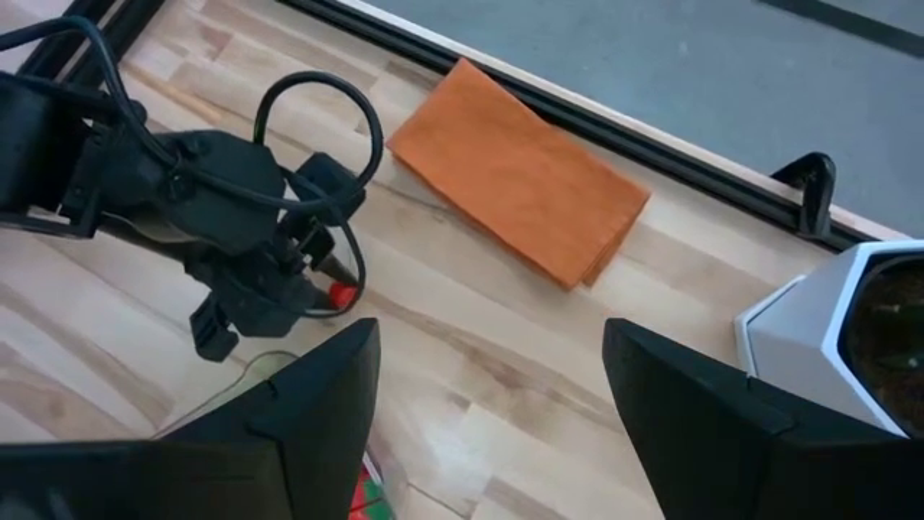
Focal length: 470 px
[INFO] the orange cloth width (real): 11.9 cm.
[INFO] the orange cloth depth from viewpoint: 45.5 cm.
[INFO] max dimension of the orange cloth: 22.9 cm.
